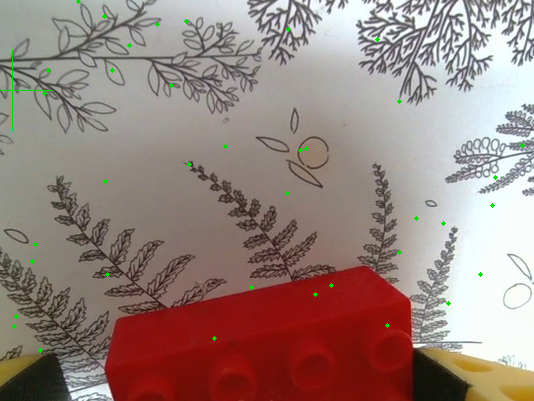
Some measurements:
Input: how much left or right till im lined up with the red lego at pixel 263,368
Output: 0.007 m right
